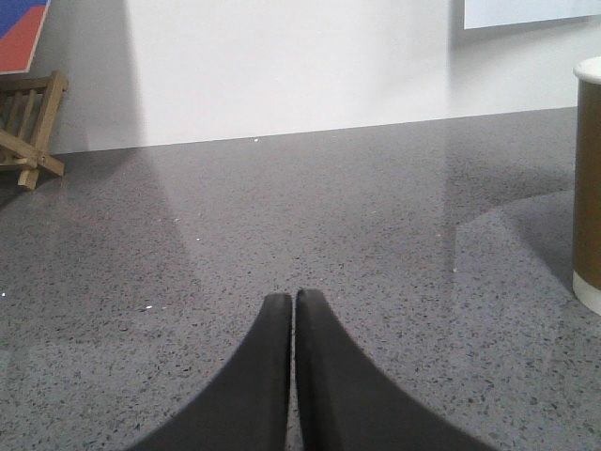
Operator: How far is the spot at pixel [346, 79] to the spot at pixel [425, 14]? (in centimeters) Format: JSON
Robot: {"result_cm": 12.3}
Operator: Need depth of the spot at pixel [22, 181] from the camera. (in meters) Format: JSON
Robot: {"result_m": 0.550}
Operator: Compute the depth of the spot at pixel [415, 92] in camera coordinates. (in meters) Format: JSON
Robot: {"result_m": 0.622}
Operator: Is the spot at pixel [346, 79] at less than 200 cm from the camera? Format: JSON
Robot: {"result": true}
